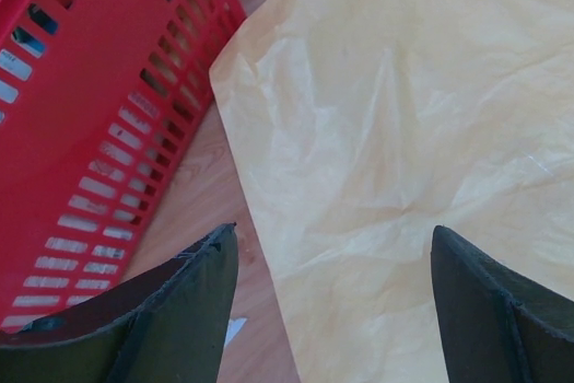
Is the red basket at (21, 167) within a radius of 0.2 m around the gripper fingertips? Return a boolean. False
